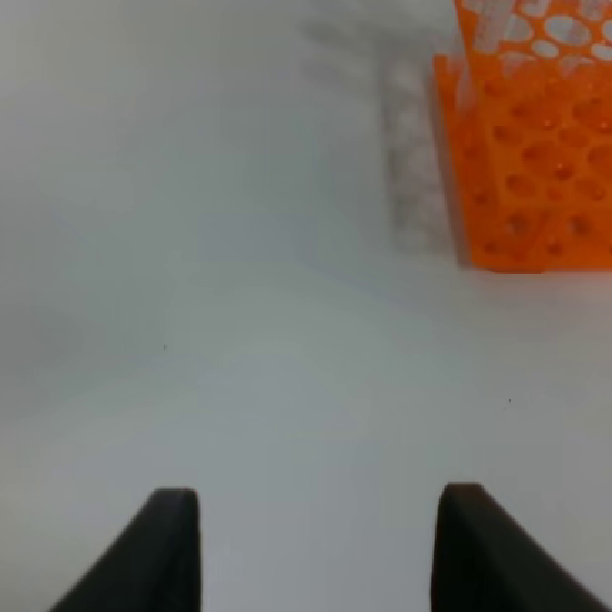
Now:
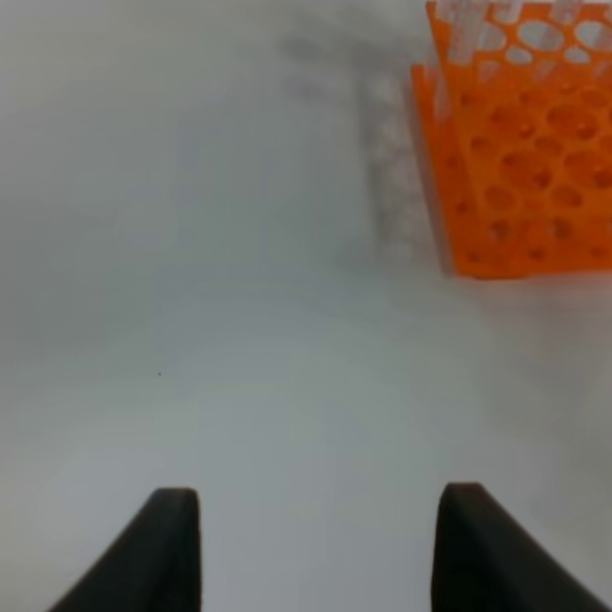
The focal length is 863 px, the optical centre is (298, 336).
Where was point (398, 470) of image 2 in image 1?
[406, 458]
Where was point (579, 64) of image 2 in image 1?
[606, 61]
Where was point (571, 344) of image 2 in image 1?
[586, 342]
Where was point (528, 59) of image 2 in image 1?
[554, 52]
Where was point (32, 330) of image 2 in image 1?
[38, 298]
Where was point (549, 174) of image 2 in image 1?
[572, 167]
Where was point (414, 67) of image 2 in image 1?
[437, 57]
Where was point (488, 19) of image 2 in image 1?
[515, 11]
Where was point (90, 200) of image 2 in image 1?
[103, 172]
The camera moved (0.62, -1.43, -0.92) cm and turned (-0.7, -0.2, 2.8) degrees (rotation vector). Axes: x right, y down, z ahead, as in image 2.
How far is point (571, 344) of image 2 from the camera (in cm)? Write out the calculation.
In image 1: (586, 342)
Lens distortion: small
Without the rotation = (586, 342) rotated by (0.7, 0.2, -2.8) degrees = (589, 317)
Disparity in y = 317 − 344 = -27 px
Pixels from centre = 317 − 336 = -19 px
Depth = (focal length × move down − pixels from centre × move ahead) ÷ disparity = (863 × (-1.43) − (-19) × (-0.92)) ÷ (-27) = (-1234.09 − 17.48) ÷ (-27) = -1251.57 ÷ (-27) = 46.4 cm
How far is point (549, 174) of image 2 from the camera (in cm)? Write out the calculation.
In image 1: (572, 167)
Lens distortion: small
Without the rotation = (572, 167) rotated by (0.7, 0.2, -2.8) degrees = (567, 143)
Disparity in y = 143 − 174 = -31 px
Pixels from centre = 143 − 336 = -193 px
Depth = (focal length × move down − pixels from centre × move ahead) ÷ disparity = (863 × (-1.43) − (-193) × (-0.92)) ÷ (-31) = (-1234.09 − 177.56) ÷ (-31) = -1411.65 ÷ (-31) = 45.5 cm
